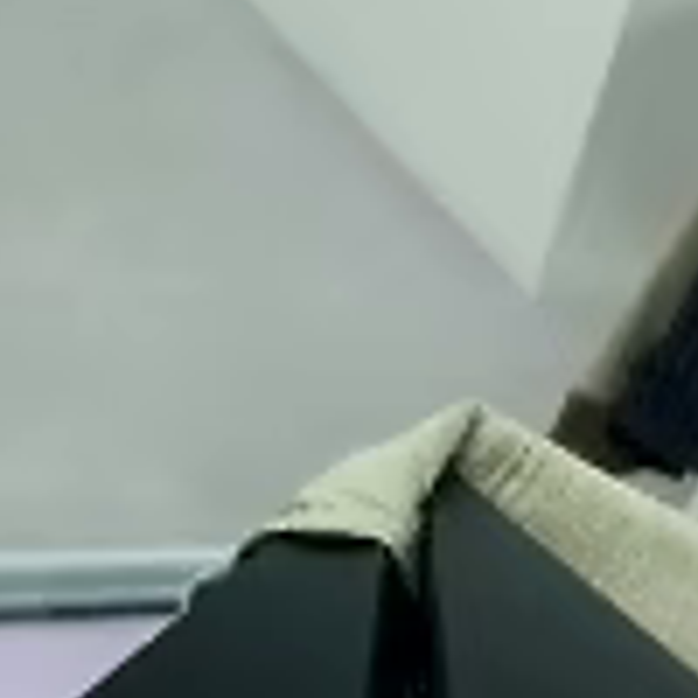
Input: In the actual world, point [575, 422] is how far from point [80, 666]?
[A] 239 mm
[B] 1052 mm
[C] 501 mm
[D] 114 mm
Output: [C]
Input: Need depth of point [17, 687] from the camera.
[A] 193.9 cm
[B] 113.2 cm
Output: [B]
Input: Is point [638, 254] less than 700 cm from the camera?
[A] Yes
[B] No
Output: [A]
